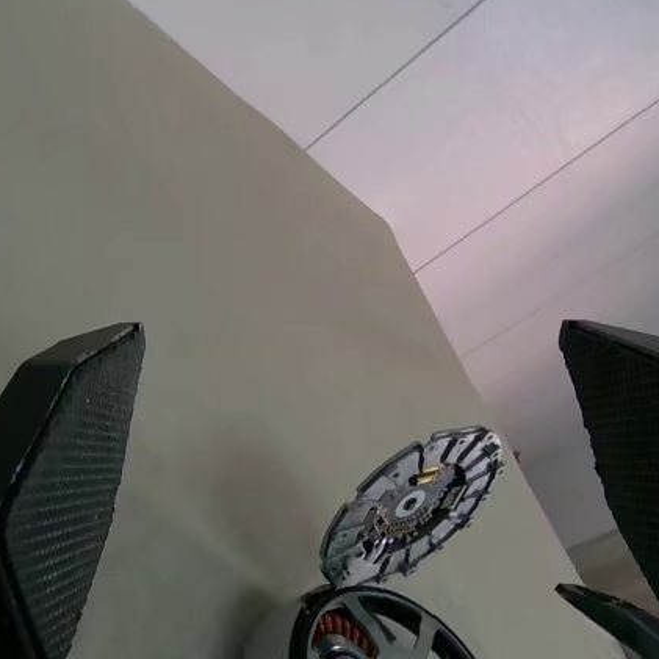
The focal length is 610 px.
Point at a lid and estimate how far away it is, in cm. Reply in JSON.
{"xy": [424, 495], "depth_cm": 25.4}
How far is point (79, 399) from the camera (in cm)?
7.5
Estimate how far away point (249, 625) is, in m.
0.240
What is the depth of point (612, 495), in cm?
8.9
